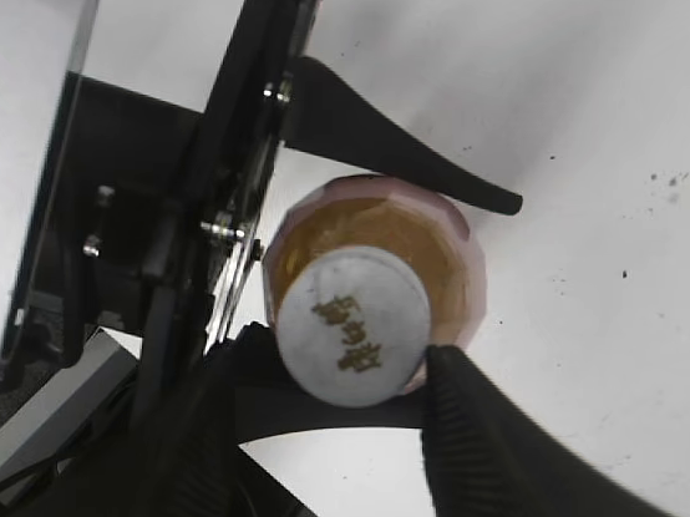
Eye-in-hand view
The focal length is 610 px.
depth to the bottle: 10.7 centimetres
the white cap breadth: 2.6 centimetres
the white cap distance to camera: 10.7 centimetres
